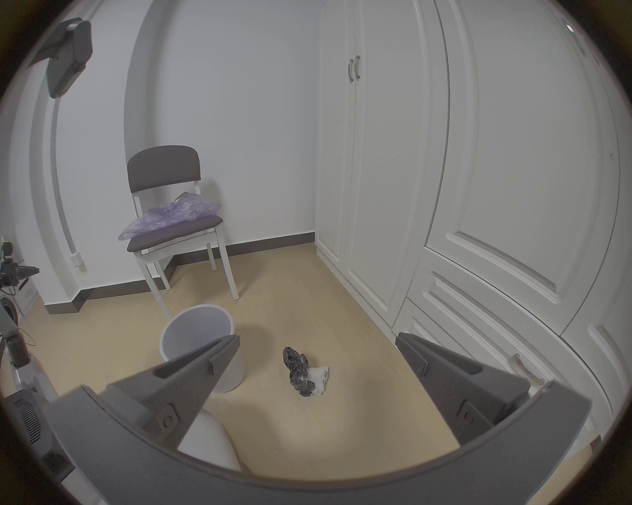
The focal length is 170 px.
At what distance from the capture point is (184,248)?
0.567 metres

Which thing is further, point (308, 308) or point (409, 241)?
point (308, 308)

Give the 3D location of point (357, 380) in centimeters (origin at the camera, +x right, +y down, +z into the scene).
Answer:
(14.4, 44.5, 49.7)

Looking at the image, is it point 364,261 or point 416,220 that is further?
point 364,261

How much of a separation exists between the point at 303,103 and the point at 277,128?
10.34 inches

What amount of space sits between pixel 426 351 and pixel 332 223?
2.895ft

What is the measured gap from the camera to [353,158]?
64.1 cm

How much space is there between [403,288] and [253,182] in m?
1.076

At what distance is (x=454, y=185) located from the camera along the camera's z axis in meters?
0.309

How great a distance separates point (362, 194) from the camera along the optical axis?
25.23 inches

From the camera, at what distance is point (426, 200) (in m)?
0.391

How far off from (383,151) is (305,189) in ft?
2.676

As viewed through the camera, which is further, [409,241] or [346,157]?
[346,157]

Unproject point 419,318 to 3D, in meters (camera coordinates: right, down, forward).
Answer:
(0.324, 0.204, 0.461)

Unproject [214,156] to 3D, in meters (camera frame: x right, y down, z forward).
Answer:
(-0.641, -0.612, 0.887)

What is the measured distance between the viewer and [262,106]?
2.789 ft

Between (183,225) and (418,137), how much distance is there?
0.831 m

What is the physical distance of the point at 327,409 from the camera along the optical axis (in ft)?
1.351

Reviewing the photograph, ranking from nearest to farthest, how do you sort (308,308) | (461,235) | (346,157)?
1. (461,235)
2. (346,157)
3. (308,308)

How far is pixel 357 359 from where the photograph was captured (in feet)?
1.875

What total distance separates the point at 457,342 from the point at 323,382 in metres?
0.416

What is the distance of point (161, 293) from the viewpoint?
0.806 m

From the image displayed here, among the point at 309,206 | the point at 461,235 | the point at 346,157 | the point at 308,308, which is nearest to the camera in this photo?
the point at 461,235
